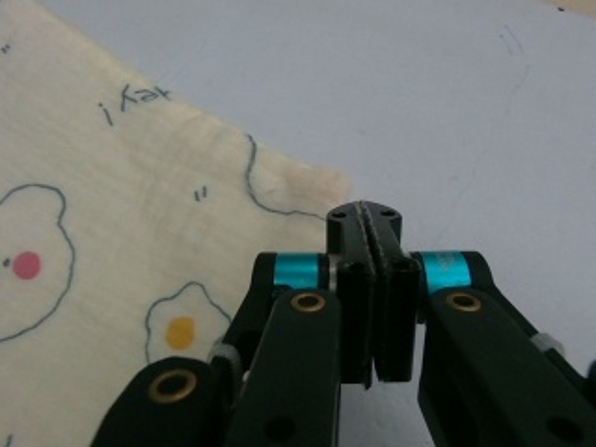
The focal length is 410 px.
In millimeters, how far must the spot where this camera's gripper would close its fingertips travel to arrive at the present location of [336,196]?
33

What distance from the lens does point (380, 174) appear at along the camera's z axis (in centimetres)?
14.5

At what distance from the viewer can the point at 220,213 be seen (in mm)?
140

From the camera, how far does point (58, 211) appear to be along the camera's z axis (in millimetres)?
144

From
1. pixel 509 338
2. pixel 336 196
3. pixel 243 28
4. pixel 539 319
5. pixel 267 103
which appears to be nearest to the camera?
pixel 509 338

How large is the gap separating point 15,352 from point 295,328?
10.0 centimetres

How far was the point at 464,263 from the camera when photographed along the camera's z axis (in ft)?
0.267

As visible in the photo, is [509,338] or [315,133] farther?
[315,133]

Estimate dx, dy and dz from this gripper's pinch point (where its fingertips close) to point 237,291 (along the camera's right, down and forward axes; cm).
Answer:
(-3.3, 1.4, 1.3)

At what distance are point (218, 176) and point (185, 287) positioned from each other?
0.043m

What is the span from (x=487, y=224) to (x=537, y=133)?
4.9 centimetres

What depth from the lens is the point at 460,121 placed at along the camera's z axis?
0.155 m

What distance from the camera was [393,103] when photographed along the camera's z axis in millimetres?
162

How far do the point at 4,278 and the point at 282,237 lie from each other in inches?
3.49

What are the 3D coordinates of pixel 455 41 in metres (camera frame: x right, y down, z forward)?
(0.072, -0.083, 0.180)

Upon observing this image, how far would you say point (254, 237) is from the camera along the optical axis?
0.441 feet

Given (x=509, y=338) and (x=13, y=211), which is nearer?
(x=509, y=338)

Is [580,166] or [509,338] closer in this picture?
[509,338]

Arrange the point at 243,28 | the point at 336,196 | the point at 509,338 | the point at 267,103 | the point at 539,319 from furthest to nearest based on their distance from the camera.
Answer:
the point at 243,28, the point at 267,103, the point at 336,196, the point at 539,319, the point at 509,338

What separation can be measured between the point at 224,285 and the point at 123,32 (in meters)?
0.142

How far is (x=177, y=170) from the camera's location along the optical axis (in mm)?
151

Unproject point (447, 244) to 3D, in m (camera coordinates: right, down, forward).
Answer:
(0.049, 0.007, 0.129)

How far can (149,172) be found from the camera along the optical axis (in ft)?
0.494

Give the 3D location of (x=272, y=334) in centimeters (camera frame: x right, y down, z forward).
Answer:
(-0.4, 1.7, 6.4)

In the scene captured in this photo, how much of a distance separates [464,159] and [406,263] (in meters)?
0.086

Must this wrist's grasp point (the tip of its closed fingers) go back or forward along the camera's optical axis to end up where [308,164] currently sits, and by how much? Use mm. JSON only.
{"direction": "forward", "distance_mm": 37}

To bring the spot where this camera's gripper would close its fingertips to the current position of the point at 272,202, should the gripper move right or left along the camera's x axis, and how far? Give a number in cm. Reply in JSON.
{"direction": "left", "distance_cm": 2.3}
